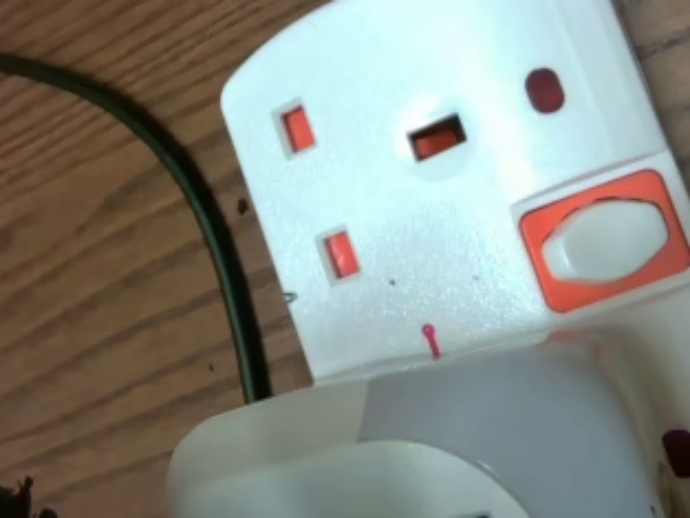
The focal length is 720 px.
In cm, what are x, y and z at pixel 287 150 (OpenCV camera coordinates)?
(-0.9, -1.8, 12.1)

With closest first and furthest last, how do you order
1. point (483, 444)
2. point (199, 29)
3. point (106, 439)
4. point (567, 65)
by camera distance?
1. point (483, 444)
2. point (567, 65)
3. point (199, 29)
4. point (106, 439)

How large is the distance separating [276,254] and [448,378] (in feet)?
0.160

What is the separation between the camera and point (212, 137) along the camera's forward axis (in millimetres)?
158

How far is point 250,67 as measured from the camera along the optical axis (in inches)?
4.79

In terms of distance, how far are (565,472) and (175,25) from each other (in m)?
0.129

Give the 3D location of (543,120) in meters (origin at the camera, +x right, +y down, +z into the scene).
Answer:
(0.029, -0.020, 0.102)

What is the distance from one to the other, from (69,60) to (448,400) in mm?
138

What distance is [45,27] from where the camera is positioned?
178 mm

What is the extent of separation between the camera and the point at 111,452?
7.03 inches

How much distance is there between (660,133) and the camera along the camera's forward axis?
0.332 ft

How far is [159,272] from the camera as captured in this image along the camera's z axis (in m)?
0.167

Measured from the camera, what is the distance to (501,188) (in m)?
0.104

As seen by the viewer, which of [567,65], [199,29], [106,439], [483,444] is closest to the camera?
[483,444]

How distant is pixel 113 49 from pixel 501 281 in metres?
0.113

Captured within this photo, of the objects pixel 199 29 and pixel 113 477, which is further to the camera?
pixel 113 477

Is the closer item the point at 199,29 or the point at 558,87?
the point at 558,87

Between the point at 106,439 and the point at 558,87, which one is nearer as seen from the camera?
the point at 558,87

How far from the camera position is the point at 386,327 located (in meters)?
0.114

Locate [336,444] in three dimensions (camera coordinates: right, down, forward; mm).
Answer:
(-1, 21, 83)

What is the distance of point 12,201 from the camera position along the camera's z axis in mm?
187

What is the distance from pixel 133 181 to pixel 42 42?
0.144 ft
